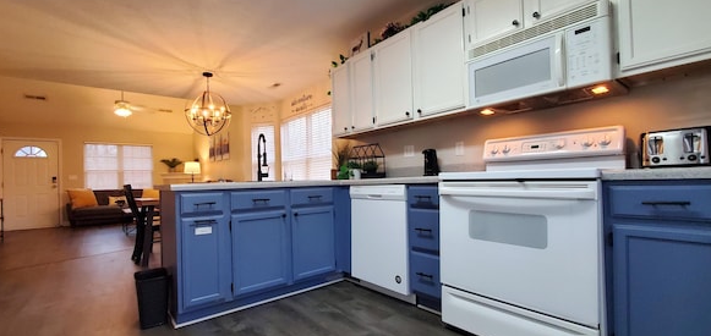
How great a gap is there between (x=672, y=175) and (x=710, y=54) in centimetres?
66

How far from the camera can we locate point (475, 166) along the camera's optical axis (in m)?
2.53

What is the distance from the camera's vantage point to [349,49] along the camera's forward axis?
12.2ft

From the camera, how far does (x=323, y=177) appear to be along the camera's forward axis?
5070 millimetres

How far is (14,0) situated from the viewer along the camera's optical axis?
2.58m

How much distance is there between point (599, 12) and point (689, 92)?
62 cm

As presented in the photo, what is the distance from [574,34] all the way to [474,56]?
58 cm

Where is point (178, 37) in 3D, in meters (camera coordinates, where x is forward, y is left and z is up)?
(3.35, 1.83, 1.35)

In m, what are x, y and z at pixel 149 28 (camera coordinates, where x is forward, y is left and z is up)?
(3.15, 2.00, 1.35)

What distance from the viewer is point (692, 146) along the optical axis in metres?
1.52

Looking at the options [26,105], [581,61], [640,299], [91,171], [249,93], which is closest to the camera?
[640,299]

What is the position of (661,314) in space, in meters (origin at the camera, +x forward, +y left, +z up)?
(1.33, -1.23, -0.59)

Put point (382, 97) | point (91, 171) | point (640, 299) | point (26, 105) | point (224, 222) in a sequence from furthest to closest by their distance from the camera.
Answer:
point (91, 171)
point (26, 105)
point (382, 97)
point (224, 222)
point (640, 299)

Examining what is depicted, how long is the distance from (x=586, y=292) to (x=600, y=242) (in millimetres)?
227

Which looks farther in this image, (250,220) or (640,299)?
(250,220)

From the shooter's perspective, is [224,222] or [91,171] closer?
[224,222]

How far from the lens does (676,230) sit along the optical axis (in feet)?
4.28

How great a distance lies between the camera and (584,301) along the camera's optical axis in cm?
144

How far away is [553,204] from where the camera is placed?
1.55 metres

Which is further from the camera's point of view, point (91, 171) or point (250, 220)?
point (91, 171)

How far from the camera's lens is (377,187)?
2513 mm

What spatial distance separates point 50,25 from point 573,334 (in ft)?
15.0

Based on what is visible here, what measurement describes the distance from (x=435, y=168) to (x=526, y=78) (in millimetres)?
971
